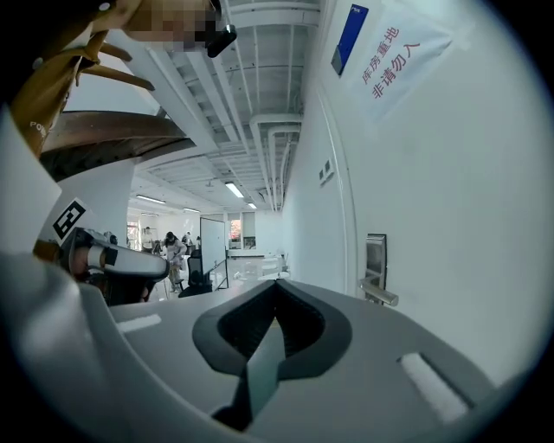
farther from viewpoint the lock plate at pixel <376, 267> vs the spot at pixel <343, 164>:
the spot at pixel <343, 164>
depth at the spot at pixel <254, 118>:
1077 mm
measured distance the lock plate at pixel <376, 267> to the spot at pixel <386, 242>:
79 mm
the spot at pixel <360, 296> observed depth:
358 mm
